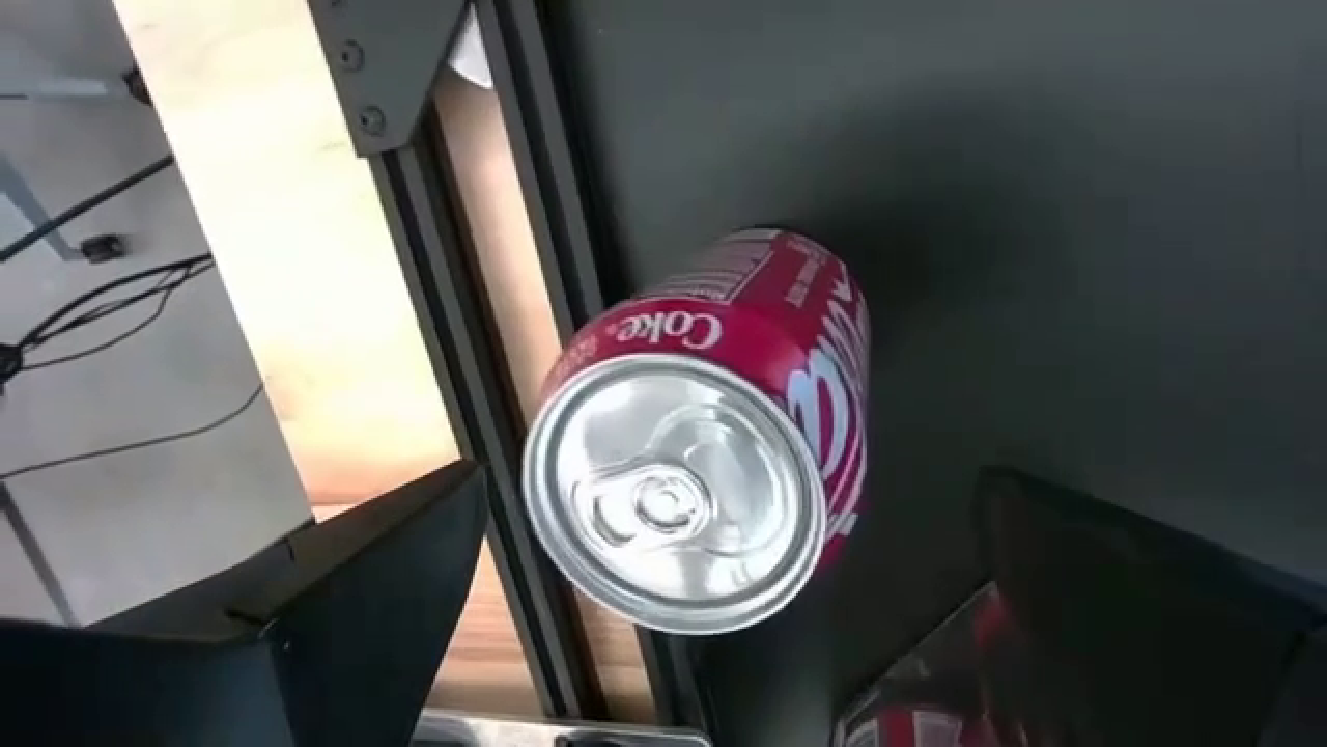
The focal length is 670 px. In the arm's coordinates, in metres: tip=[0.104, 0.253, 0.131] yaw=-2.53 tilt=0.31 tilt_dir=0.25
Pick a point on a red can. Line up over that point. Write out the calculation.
Red can: at (693, 478)
Where the gripper would land: (731, 496)
Error right in the image ≈ -0.005 m
Error up in the image ≈ 0.003 m
Image right, in the arm's axes = (cos(yaw), sin(yaw)) = (cos(-2.53), sin(-2.53)) = (-0.819, -0.574)
Image up, in the arm's axes = (-sin(yaw), cos(yaw)) = (0.574, -0.819)
Move = error right × image right + error up × image up = -0.005 × (-0.819, -0.574) + 0.003 × (0.574, -0.819) = (0.006, 0.000) m
Goal = tip + move = (0.104, 0.253) + (0.006, 0.000) = (0.110, 0.253) m
Length of the move = √(0.006² + 0.000²) = 0.006 m
Lined up before the move (within 0.02 m)? 0.006 < 0.02, so yes
